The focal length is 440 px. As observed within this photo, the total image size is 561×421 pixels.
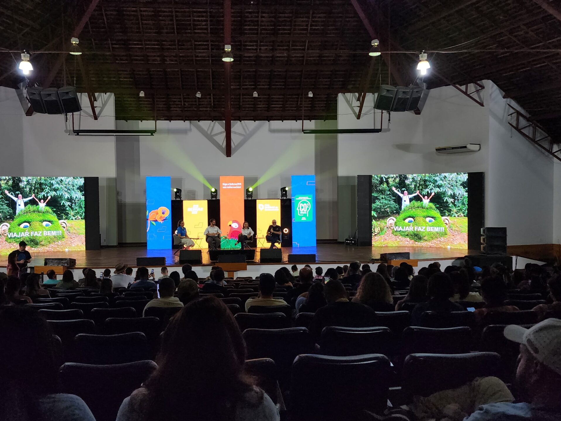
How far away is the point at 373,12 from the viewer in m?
12.9

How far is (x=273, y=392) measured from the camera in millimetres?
2649

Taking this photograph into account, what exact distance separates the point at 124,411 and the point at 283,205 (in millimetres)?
15672

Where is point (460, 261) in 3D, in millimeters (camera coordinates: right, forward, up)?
(5085, 12788, -1462)

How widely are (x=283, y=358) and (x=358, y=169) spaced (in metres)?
14.5

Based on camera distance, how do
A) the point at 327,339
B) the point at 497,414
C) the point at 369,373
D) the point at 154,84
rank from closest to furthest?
the point at 497,414 → the point at 369,373 → the point at 327,339 → the point at 154,84

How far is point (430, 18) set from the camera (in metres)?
12.3

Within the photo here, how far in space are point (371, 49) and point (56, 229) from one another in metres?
12.2

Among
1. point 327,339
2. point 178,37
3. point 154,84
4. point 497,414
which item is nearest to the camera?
point 497,414

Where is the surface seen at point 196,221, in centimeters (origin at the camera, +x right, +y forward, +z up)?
(-317, 1632, -42)

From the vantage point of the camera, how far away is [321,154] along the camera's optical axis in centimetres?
1781

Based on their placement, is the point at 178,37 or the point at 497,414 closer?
the point at 497,414

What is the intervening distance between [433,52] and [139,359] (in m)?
12.0

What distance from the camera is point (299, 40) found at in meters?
13.5

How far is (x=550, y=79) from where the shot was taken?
13318 millimetres

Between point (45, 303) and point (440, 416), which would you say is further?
point (45, 303)

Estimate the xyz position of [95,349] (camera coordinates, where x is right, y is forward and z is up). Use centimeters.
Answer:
(-125, 290, -95)

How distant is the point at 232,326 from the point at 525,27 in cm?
1289

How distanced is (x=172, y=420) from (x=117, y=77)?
15.7 metres

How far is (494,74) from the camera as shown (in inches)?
560

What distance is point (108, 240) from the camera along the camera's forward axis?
54.6ft

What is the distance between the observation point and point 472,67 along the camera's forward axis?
14.3 m

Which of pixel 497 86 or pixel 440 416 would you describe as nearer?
pixel 440 416
